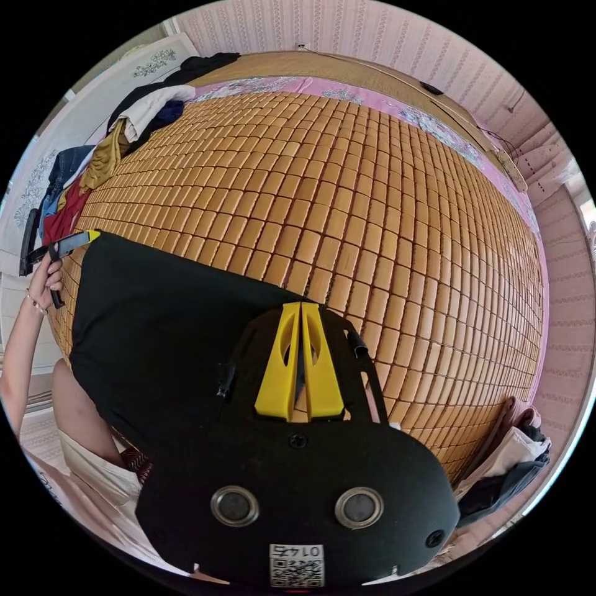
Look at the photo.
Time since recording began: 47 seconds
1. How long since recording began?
47 seconds
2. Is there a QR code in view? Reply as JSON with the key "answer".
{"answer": "yes"}
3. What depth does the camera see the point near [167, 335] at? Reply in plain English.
Around 15.4 centimetres.
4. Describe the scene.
A fisheye view shows a bed covered with a mat of tan rectangular tiles, with pink floral fabric along its edge. Piles of clothes lie at the sides, and a black cloth is spread in front of a black gripper with yellow jaws. On the left, a person's hand holds another tool with a yellow tip at the cloth's corner.
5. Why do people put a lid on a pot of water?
A lid traps heat so the water boils faster.
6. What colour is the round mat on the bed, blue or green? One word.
Tan
